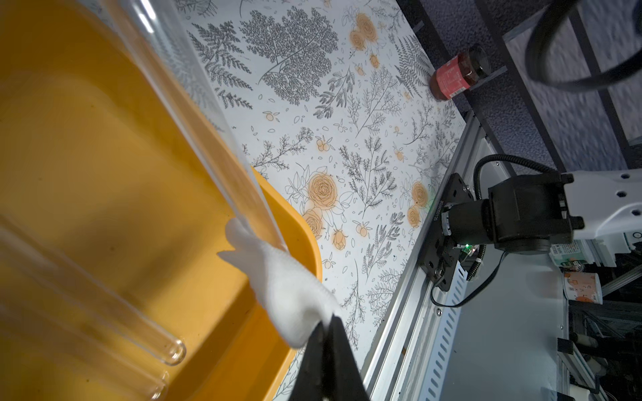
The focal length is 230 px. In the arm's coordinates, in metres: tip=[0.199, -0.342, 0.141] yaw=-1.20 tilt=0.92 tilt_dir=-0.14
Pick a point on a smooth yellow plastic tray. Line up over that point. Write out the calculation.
Smooth yellow plastic tray: pixel (105, 184)
Spot straight below the gripper: (248, 300)
Gap right in the image ~ -0.106 m
Gap up in the image ~ 0.075 m
Image right, in the arm's axes = (cos(yaw), sin(yaw)) = (cos(-1.20), sin(-1.20)) = (0.362, -0.932)
Image up, in the arm's axes = (-sin(yaw), cos(yaw)) = (0.932, 0.362)
Move = gap right * image right + gap up * image up = -0.106 * (0.362, -0.932) + 0.075 * (0.932, 0.362) = (0.032, 0.126) m
Goal = tip + move = (0.199, -0.342) + (0.032, 0.126) = (0.231, -0.216) m
Distance to move = sqrt(0.032**2 + 0.126**2) = 0.130 m
Lined up already (within 0.02 m)? 0.130 >= 0.02, so no
